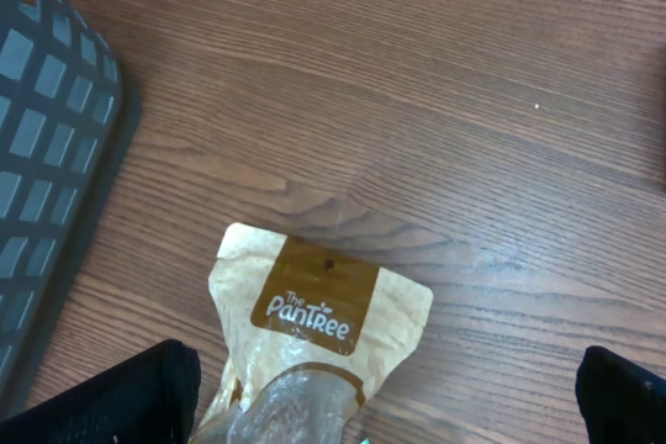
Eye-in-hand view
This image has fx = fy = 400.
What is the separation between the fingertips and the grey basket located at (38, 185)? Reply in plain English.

I estimate 25.3 cm.

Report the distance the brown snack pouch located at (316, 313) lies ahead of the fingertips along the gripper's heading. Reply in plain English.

Around 13.0 cm forward.

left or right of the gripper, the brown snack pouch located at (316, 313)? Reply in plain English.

Confirmed: left.

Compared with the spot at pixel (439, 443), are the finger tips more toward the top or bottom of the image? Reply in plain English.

The finger tips are nearer the top of the image than the spot at pixel (439, 443).

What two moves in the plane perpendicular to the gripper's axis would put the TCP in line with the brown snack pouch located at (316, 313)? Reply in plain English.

Move the gripper 4.2 cm left and 9.0 cm down.

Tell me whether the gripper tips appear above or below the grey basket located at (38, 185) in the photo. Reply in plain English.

In the photo, the gripper tips are below the grey basket located at (38, 185).

